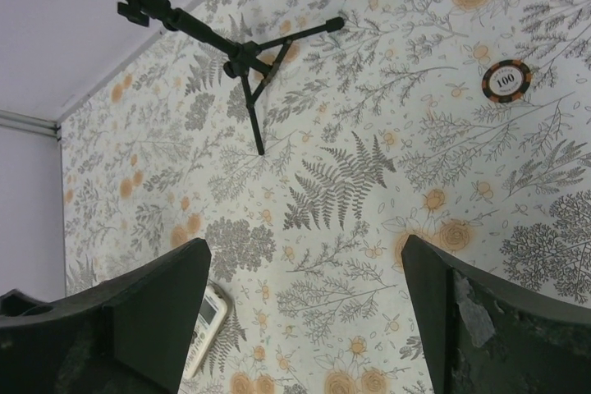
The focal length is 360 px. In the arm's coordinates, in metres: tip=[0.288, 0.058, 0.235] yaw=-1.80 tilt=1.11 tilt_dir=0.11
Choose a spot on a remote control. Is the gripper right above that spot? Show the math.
Remote control: at (213, 307)
Going straight down, the gripper lands at: (441, 245)
Offset right in the image ~ -0.289 m
Offset up in the image ~ -0.080 m
Image right, in the arm's axes = (cos(yaw), sin(yaw)) = (cos(-1.80), sin(-1.80)) = (-0.227, -0.974)
Image up, in the arm's axes = (-sin(yaw), cos(yaw)) = (0.974, -0.227)
Move = offset right * image right + offset up * image up = -0.289 * (-0.227, -0.974) + (-0.080) * (0.974, -0.227) = (-0.012, 0.300) m
New position = tip + move = (0.288, 0.058) + (-0.012, 0.300) = (0.276, 0.358) m
Length of the move = sqrt((-0.012)**2 + 0.300**2) = 0.300 m
Lined up (within 0.02 m)? 0.300 >= 0.02, so no
